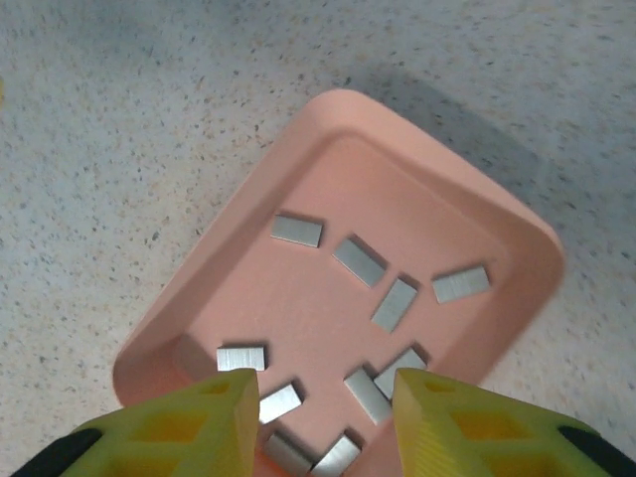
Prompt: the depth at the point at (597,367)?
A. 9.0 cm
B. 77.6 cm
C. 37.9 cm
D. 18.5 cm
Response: D.

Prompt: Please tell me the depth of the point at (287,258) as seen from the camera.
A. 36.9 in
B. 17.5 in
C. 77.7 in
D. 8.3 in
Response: D.

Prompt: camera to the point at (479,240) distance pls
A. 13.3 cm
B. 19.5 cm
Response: B.

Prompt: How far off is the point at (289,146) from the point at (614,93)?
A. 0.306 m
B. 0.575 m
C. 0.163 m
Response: C.

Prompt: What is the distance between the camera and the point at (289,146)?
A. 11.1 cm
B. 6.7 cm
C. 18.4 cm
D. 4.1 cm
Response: C.

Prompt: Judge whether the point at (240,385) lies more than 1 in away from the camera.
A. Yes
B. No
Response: A.

